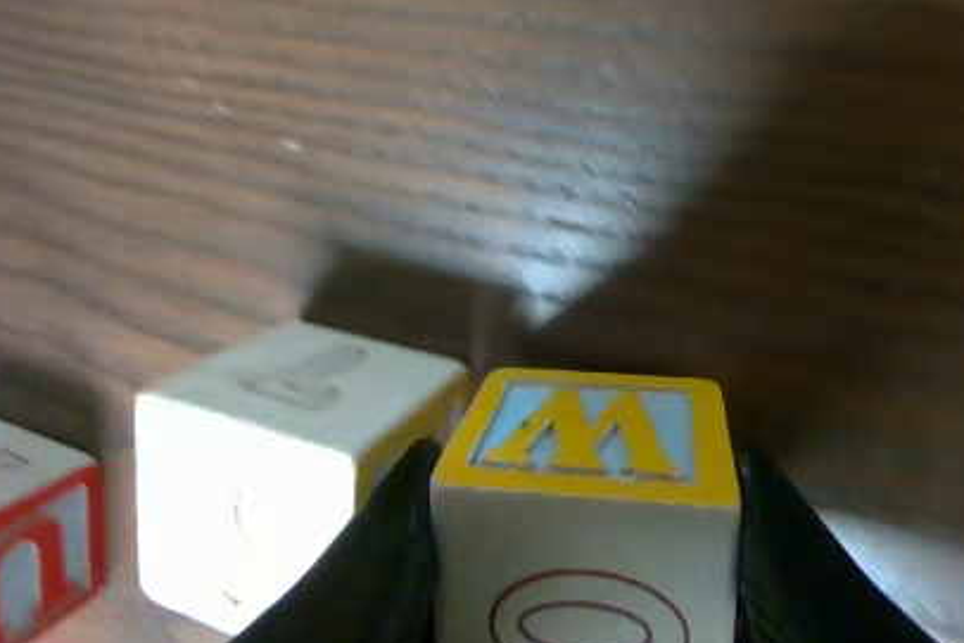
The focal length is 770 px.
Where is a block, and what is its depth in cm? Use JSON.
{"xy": [582, 478], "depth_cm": 7.7}
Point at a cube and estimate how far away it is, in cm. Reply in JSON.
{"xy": [276, 430], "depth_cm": 8.6}
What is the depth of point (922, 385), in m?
0.090
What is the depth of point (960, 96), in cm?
8.3
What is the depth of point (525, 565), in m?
0.076
